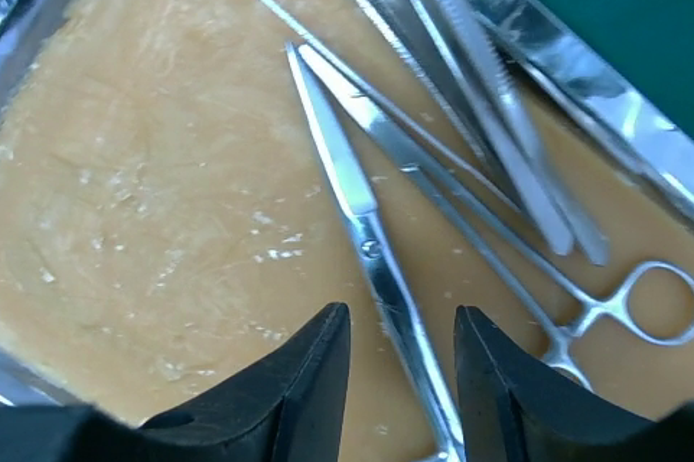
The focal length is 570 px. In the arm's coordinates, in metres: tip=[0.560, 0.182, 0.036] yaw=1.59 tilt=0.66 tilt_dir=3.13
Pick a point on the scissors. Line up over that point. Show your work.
Scissors: pixel (394, 299)
Going straight down, the gripper lands at: (390, 291)
Offset right in the picture ~ 0.001 m
Offset up in the picture ~ -0.002 m
Picture right, in the arm's axes = (cos(yaw), sin(yaw)) = (cos(1.59), sin(1.59)) = (-0.019, 1.000)
Picture up, in the arm's axes = (-sin(yaw), cos(yaw)) = (-1.000, -0.019)
Move = offset right * picture right + offset up * picture up = 0.001 * (-0.019, 1.000) + (-0.002) * (-1.000, -0.019) = (0.002, 0.001) m
New position = tip + move = (0.560, 0.182) + (0.002, 0.001) = (0.562, 0.183) m
Length of the move = sqrt(0.002**2 + 0.001**2) = 0.002 m
Lined up already (within 0.02 m)? 0.002 < 0.02, so yes
